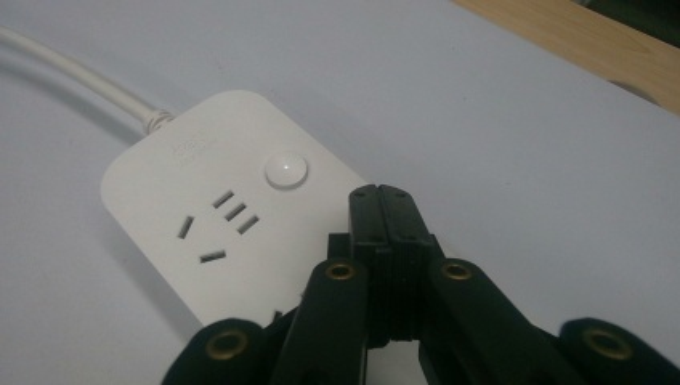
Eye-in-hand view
Query: The round button — how wide is it in reality? Not visible? Then just say "not visible".
Result: around 1.4 cm
Query: How far off is the strip at pixel (x=217, y=217) from whoever took this picture? Not visible? Then just say "not visible".
Result: around 11.1 cm
